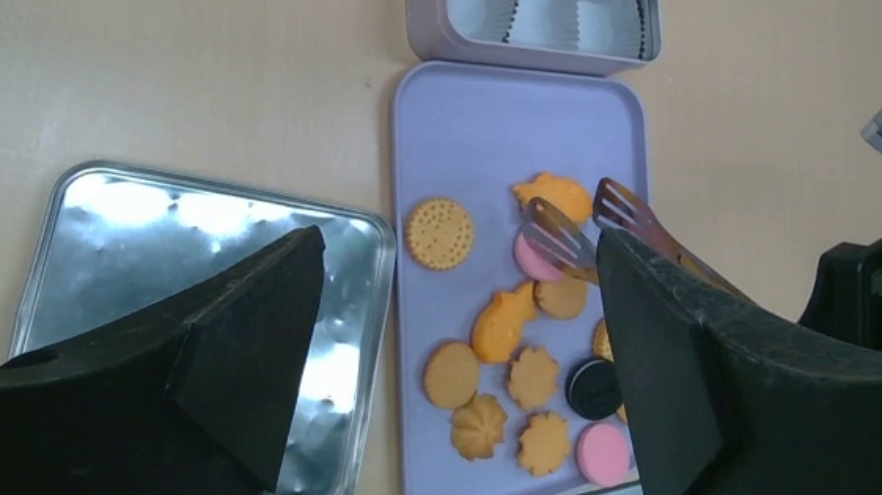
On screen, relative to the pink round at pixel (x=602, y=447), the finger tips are higher.
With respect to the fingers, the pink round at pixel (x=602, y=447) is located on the right.
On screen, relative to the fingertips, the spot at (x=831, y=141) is higher.
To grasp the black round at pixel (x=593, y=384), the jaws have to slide right.
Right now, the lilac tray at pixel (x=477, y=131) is 30cm from the gripper tips.
